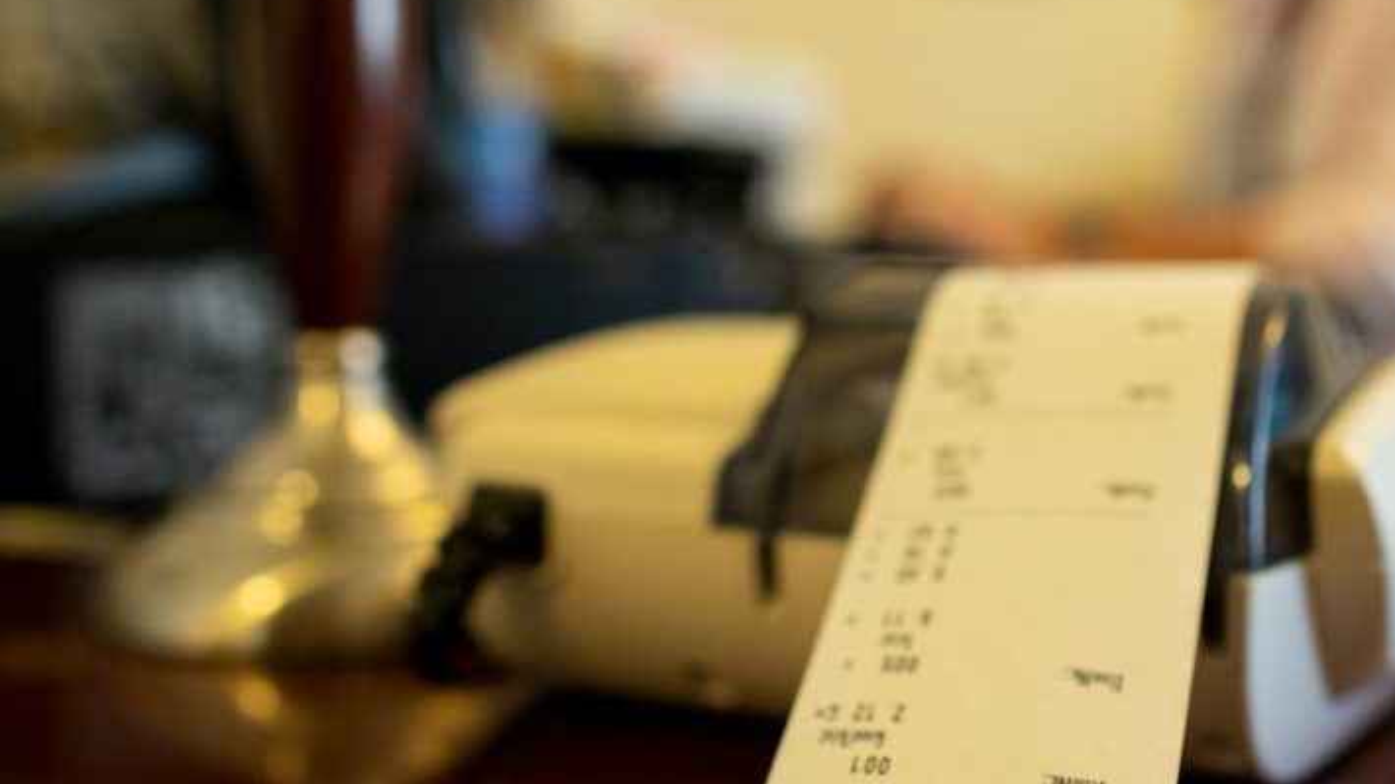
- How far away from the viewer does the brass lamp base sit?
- Roughly 408 millimetres from the viewpoint.
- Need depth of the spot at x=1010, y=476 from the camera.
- It's 328 millimetres away.
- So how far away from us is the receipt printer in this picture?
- I'd estimate 352 millimetres.
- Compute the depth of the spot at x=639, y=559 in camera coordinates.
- That's 356 millimetres.
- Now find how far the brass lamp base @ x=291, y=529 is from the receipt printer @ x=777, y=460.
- I get 114 millimetres.
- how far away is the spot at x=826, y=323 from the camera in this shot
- Somewhere near 367 millimetres.
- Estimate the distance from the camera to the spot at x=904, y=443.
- I'd estimate 339 millimetres.
